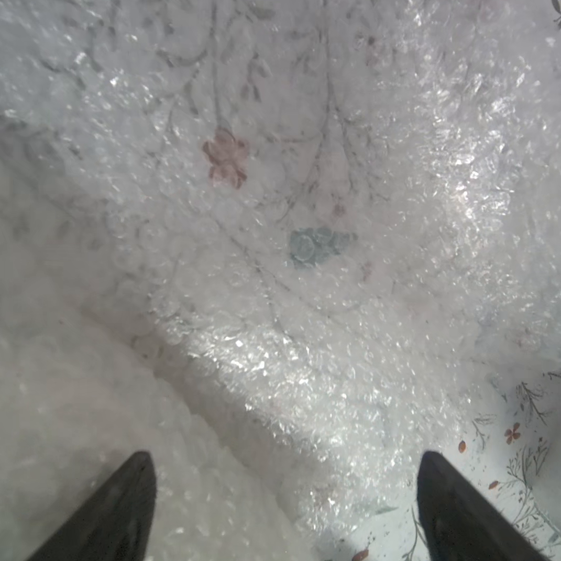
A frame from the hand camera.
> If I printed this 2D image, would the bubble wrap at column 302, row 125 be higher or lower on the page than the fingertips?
higher
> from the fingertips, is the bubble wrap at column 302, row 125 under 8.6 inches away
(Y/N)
Y
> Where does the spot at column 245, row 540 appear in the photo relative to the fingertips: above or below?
below
